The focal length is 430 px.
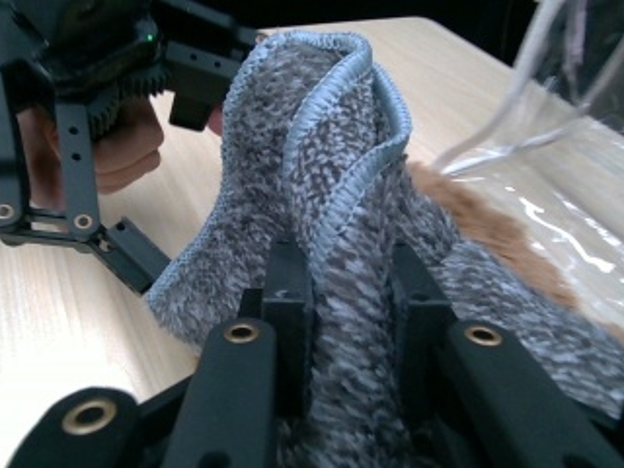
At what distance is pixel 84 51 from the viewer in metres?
0.152

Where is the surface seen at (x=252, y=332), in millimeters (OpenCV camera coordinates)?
(-10, 16, 70)

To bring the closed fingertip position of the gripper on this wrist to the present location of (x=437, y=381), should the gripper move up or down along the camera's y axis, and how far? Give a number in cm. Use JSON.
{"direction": "down", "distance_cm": 1.9}

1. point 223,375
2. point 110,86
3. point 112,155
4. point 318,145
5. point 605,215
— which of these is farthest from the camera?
point 605,215

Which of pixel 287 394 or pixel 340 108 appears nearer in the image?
pixel 287 394

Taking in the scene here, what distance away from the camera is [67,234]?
0.142 meters

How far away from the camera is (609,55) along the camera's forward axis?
0.400 metres

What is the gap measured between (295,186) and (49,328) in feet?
0.640

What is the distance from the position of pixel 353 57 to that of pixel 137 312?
0.618 feet

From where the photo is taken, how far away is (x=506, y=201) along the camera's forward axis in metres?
0.351

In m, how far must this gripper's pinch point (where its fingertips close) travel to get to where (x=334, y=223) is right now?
0.026

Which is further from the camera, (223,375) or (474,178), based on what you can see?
(474,178)

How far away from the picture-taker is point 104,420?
0.179ft

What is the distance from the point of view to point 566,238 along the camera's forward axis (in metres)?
0.330

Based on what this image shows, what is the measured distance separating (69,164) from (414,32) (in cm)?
56.5

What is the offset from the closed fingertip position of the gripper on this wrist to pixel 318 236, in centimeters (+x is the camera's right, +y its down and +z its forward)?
(-0.3, -0.6, -2.4)

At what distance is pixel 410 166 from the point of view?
36.4cm

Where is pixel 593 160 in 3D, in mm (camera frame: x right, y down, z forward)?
(270, -70, 417)

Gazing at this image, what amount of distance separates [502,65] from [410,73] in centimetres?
14.6

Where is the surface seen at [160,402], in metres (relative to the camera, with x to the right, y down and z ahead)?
(-0.024, 0.026, 0.065)

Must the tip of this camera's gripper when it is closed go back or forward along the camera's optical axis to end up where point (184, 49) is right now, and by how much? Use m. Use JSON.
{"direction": "forward", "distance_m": 0.059}

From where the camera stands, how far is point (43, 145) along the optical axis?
16.9 cm

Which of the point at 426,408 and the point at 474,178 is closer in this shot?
the point at 426,408

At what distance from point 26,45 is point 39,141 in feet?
0.127

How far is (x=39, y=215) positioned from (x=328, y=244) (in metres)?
0.111

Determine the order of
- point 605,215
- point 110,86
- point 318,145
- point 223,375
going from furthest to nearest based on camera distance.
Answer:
point 605,215 → point 110,86 → point 318,145 → point 223,375

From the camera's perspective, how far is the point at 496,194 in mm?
358
